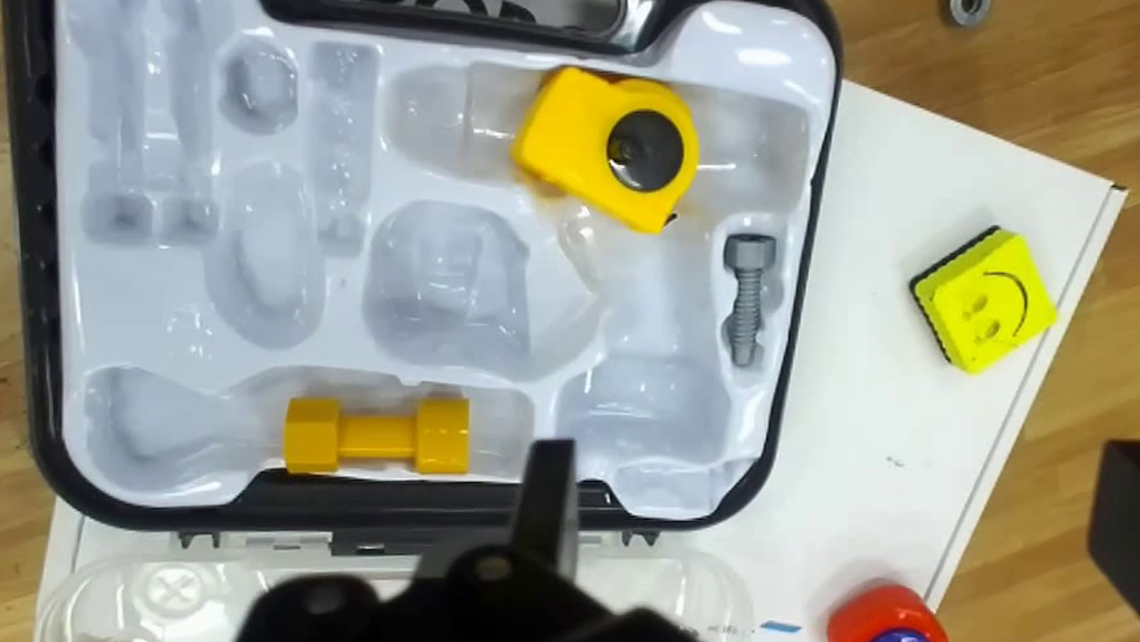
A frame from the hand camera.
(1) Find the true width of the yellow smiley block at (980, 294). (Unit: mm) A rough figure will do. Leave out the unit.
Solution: 54
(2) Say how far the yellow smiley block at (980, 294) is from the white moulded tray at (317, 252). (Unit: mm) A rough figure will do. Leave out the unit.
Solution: 285
